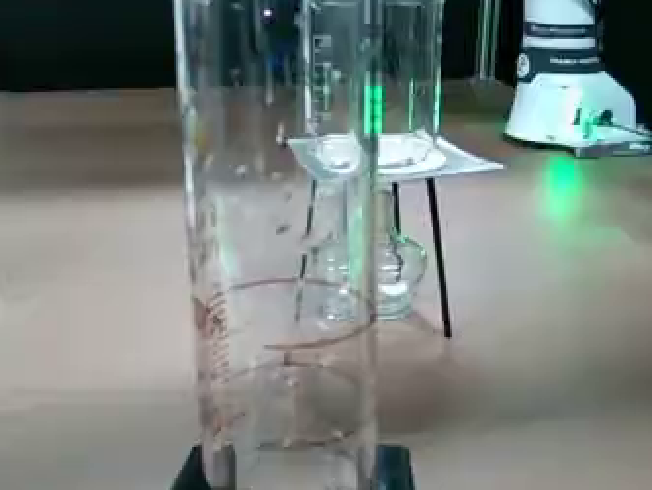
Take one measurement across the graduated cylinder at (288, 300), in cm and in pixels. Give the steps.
True span ≈ 2.8 cm
Edges: (190, 300), (374, 300)
Span in pixels = 374 − 190 = 184 px
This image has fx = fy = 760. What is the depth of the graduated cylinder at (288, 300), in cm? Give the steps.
Distance from the camera = focal length × true span ÷ span in pixels = 760 × 2.8 ÷ 184 = 11.6 cm
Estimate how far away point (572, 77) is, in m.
1.125
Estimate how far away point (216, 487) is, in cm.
12.4
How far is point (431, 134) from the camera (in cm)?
58.5
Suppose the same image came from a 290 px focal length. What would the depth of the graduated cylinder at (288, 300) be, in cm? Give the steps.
Distance from the camera = focal length × true span ÷ span in pixels = 290 × 2.8 ÷ 184 = 4.4 cm
